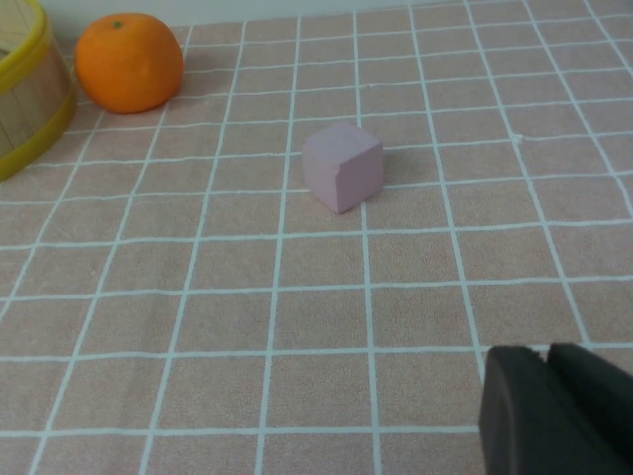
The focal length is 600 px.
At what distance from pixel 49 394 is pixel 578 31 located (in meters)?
0.438

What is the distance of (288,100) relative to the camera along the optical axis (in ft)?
1.430

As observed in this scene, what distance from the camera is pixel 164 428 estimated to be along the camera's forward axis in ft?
0.859

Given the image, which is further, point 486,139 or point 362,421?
point 486,139

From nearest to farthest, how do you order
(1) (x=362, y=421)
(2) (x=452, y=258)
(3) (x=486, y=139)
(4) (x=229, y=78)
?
1. (1) (x=362, y=421)
2. (2) (x=452, y=258)
3. (3) (x=486, y=139)
4. (4) (x=229, y=78)

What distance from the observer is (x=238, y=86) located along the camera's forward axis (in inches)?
18.02

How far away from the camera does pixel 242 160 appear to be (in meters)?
0.390

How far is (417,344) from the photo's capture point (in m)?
0.279

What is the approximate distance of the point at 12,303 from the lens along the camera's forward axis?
32.5 cm

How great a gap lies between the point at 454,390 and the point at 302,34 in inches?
13.82

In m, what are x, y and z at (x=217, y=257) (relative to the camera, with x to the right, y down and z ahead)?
(-0.055, 0.011, 0.333)

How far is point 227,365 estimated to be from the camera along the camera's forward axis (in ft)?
0.926

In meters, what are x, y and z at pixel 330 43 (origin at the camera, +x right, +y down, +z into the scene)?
(0.011, -0.157, 0.489)

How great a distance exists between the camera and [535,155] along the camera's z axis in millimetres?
362

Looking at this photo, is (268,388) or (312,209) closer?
(268,388)

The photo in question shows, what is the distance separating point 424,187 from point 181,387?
17.4cm

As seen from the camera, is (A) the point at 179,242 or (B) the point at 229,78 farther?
(B) the point at 229,78

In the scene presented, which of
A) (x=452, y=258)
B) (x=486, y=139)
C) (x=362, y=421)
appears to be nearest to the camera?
(x=362, y=421)

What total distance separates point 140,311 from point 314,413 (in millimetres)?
113

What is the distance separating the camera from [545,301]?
0.948 feet

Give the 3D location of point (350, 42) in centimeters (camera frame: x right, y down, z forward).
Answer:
(2.7, -15.6, 48.4)

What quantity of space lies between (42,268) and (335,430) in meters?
0.200

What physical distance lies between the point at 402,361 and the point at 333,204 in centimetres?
10.8
